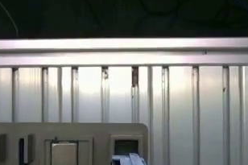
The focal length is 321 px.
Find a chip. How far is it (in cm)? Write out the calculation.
Position in the image: (62, 153)
Endpoints: (51, 155), (77, 155)
Apparent span = 77 - 51 = 26 px
Real span ≈ 3.3 cm
Depth = focal length × real span / apparent span = 321 × 3.3 / 26 = 40.7 cm
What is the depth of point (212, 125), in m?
0.42
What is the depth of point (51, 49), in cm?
42.5
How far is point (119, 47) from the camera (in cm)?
42.3
